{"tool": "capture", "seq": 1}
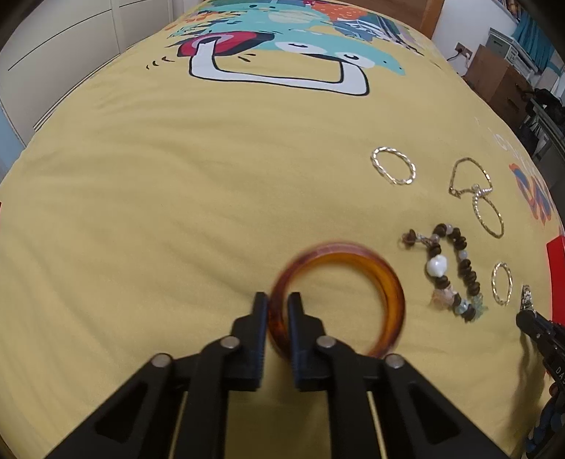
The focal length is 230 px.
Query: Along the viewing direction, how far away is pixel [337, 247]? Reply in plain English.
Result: It's roughly 12 cm from the lens.
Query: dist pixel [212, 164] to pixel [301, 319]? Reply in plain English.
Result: ~12 cm
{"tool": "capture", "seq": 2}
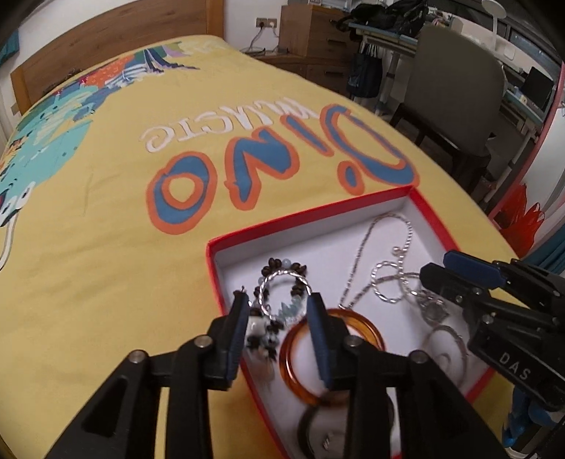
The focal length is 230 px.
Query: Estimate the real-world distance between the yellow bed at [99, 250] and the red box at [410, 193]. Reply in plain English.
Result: Estimated: 32 cm.
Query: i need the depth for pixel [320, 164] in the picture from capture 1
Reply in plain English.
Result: About 16 cm.
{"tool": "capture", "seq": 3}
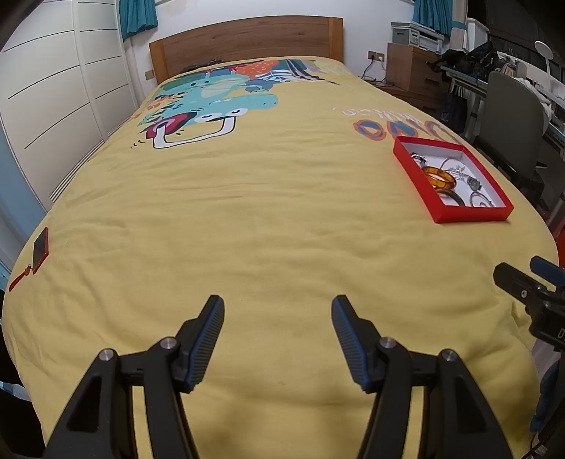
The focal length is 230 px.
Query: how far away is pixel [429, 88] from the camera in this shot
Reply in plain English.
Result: 132 cm.
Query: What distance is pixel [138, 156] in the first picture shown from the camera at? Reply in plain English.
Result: Pixel [138, 156] in the first picture shown sits about 15 cm away.
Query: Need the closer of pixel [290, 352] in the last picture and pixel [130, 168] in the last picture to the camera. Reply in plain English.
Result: Pixel [290, 352] in the last picture is nearer.
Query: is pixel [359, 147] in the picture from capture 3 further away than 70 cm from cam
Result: No
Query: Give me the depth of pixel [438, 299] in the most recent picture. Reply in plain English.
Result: Around 19 cm.
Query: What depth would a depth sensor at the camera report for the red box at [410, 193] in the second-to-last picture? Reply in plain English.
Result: The depth is 21 cm.
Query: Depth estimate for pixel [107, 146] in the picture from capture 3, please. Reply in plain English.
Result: It's roughly 67 cm from the lens.
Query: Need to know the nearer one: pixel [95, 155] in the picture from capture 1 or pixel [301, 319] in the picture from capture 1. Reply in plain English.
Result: pixel [301, 319] in the picture from capture 1
